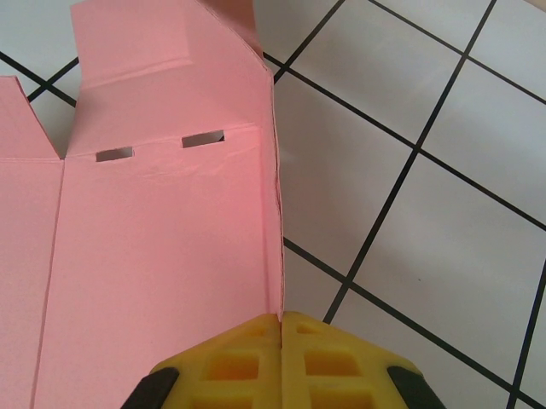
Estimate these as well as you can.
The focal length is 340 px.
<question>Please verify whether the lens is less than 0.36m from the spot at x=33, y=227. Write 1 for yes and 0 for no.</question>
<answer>1</answer>
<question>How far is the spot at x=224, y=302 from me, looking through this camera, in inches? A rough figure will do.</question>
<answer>5in</answer>
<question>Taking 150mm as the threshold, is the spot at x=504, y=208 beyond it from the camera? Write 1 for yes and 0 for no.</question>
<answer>1</answer>
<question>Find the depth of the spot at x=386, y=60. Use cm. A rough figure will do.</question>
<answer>24cm</answer>
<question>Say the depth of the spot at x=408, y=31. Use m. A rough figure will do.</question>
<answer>0.25m</answer>
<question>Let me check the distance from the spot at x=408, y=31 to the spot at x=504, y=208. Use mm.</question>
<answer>146mm</answer>
